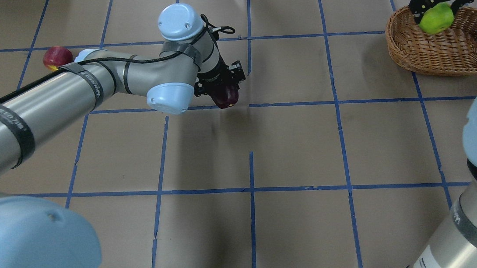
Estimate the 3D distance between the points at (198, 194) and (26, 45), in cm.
78.8
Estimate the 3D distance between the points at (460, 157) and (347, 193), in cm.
31.6
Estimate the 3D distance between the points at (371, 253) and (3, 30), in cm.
132.4
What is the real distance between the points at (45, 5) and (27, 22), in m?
0.087
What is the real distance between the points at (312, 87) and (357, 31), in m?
0.249
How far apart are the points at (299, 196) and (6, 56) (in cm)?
103.1
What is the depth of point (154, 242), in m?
0.745
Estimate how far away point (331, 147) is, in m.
0.823
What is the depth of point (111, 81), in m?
0.525
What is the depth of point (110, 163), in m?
0.834
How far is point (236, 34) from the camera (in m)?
0.986
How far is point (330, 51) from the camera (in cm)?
94.5
